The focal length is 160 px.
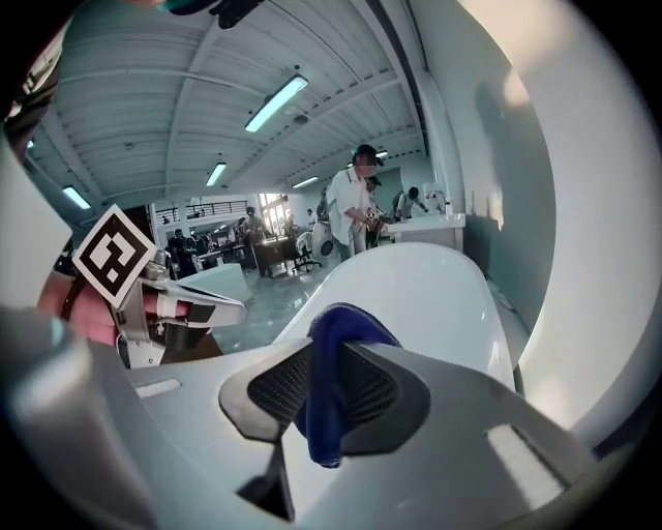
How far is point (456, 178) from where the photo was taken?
1194 mm

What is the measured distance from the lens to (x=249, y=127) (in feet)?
5.557

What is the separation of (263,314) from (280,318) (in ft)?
1.050

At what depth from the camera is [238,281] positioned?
2.218m

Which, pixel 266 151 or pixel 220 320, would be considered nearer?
pixel 220 320

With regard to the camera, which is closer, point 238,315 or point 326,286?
point 238,315

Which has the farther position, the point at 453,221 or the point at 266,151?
the point at 266,151

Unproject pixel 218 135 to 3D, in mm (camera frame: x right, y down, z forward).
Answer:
(-1945, -2211, 1917)

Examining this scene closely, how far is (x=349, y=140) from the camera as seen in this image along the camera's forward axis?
310.2cm

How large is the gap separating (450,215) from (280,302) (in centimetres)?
217.1

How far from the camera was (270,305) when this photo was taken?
2113 millimetres

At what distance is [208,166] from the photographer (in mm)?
2727

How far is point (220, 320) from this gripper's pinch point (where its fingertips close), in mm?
125

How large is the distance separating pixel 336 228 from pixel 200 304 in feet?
4.346

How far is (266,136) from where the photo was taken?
2.430 m

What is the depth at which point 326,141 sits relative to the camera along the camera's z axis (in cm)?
301.6

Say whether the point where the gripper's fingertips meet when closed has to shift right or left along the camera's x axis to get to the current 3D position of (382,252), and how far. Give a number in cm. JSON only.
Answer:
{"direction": "right", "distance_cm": 32.3}

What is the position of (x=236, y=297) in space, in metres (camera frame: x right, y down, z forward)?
(-1.460, 0.554, 2.183)

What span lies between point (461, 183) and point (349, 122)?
8.246 ft

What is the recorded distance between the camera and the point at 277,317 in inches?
70.81

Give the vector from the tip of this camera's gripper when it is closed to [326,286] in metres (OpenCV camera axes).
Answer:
(-0.013, 0.065, 0.643)

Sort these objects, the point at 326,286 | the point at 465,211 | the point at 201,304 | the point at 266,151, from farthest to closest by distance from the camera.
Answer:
the point at 266,151, the point at 465,211, the point at 326,286, the point at 201,304

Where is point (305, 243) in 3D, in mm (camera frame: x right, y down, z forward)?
(-484, -354, 3006)

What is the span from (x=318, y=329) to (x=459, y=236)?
1.118 m

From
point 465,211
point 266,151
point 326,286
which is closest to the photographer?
point 326,286

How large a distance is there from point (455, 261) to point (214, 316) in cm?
86.6
